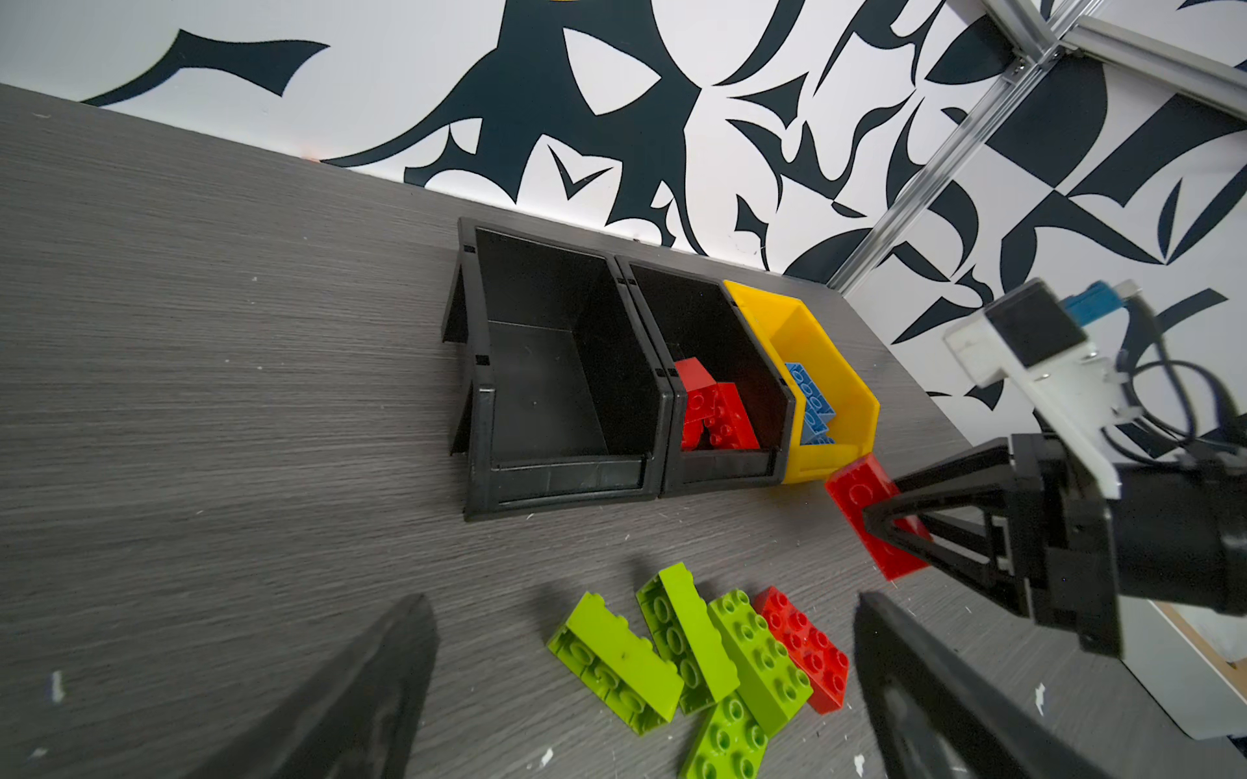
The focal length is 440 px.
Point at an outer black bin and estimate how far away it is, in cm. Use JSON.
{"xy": [560, 431], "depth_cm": 32.1}
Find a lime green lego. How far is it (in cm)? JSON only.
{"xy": [630, 677], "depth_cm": 20.7}
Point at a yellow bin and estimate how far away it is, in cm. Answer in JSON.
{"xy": [790, 333], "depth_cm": 48.9}
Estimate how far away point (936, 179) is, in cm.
75.0
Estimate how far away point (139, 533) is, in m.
0.19
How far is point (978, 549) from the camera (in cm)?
25.5
